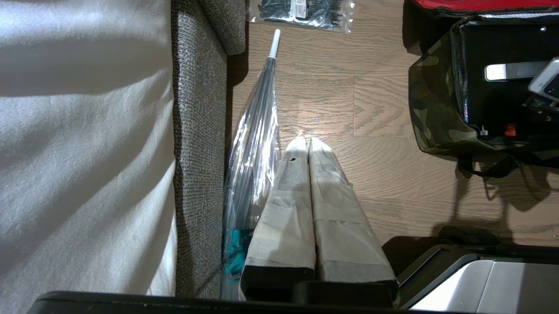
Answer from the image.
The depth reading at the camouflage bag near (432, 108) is 21.6 inches.
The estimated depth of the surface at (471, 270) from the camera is 14.4 inches.
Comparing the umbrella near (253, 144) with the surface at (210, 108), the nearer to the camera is the surface at (210, 108).
